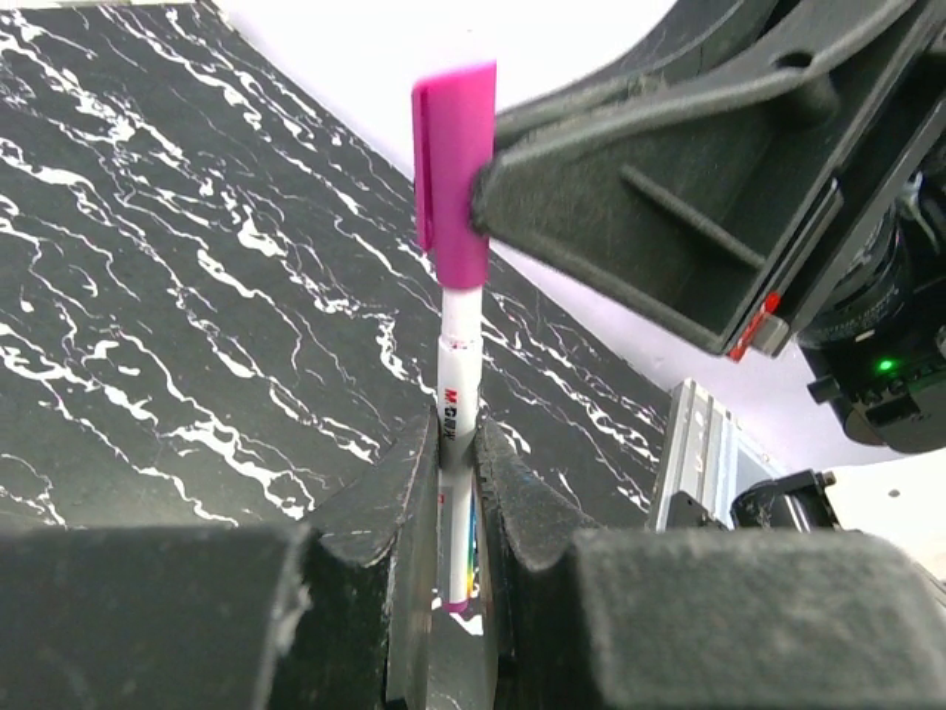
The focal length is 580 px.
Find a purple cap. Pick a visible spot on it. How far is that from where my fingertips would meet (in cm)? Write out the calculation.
Where the fingertips would meet: at (455, 432), depth ≈ 14.9 cm
Purple cap: at (454, 104), depth ≈ 9.7 cm
Ahead = object depth - fingertip depth = 9.7 - 14.9 = -5.2 cm
Right of the fingertips ≈ 0.0 cm
Down from the fingertips ≈ -6.2 cm
Distance = sqrt(ahead^2 + right^2 + down^2) = sqrt((-5.2)^2 + 0.0^2 + (-6.2)^2) = 8.1 cm
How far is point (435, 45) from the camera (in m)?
0.617
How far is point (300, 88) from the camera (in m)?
0.649
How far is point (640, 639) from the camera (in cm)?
3.1
